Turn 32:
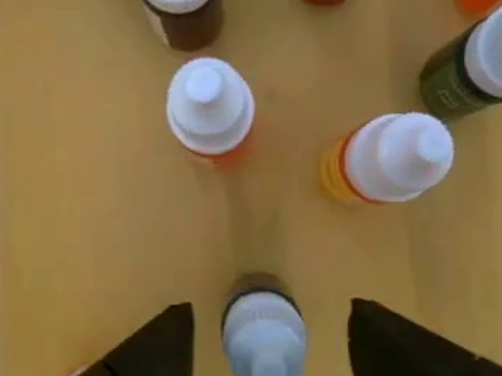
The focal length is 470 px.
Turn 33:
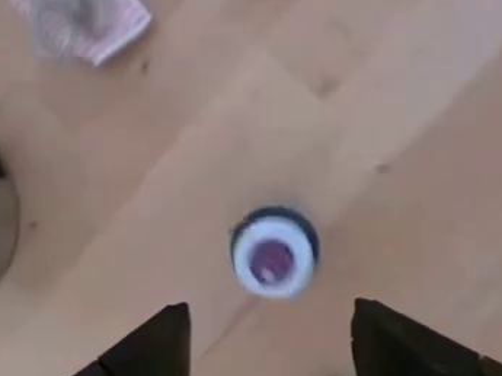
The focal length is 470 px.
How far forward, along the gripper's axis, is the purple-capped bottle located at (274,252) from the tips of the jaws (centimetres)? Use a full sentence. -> Counting only the direction the gripper points, the purple-capped bottle located at (274,252) is ahead of the jaw tips by 13.2 centimeters.
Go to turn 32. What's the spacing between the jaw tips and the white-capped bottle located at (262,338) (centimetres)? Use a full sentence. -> Measured at the fingertips, my distance to the white-capped bottle located at (262,338) is 2.9 centimeters.
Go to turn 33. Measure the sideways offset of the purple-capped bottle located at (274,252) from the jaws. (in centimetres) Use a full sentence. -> The horizontal offset in the image from the tool tip to the purple-capped bottle located at (274,252) is 1.6 centimeters right.
